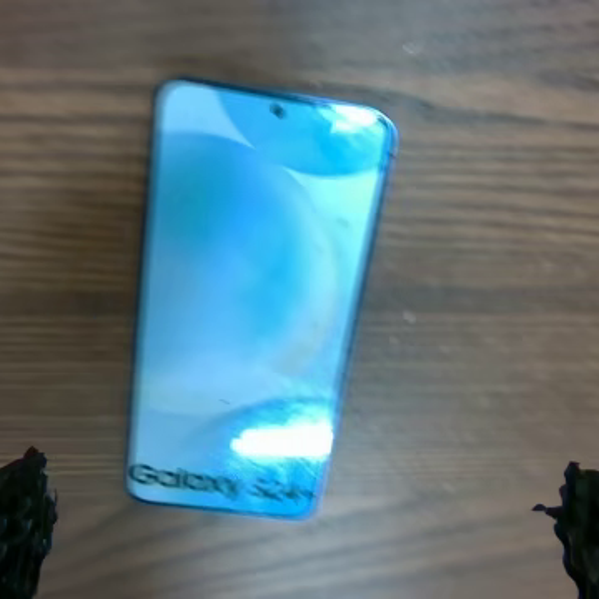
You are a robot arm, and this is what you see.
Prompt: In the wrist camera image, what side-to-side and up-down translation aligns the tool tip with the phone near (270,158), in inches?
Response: 0.5 inches left / 1.5 inches up

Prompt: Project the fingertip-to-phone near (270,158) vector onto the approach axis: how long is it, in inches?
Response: approximately 4.0 inches

